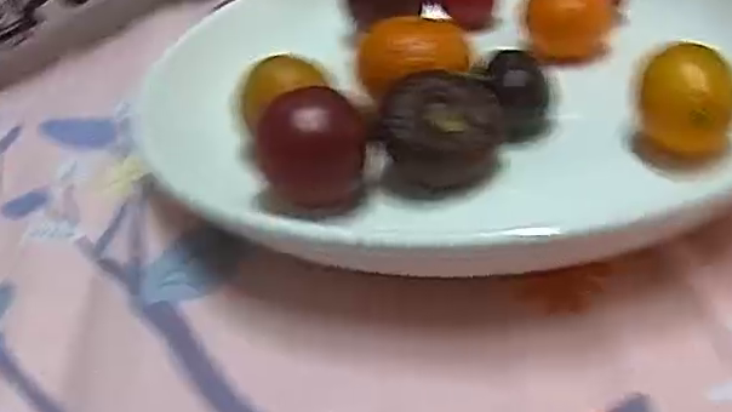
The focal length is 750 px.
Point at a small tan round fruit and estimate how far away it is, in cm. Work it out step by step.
Location: (279, 73)
Endpoints: (237, 108), (311, 62)
Size in pixels = sqrt((311 - 237)^2 + (108 - 62)^2) = 87 px
Physical size ≈ 3.0 cm
Distance = focal length * physical size / size in pixels = 750 * 3.0 / 87 = 25.9 cm
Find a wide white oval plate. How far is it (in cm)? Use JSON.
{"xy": [575, 193], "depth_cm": 22.1}
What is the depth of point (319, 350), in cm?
20.0
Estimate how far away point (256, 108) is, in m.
0.244
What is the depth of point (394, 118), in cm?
22.2
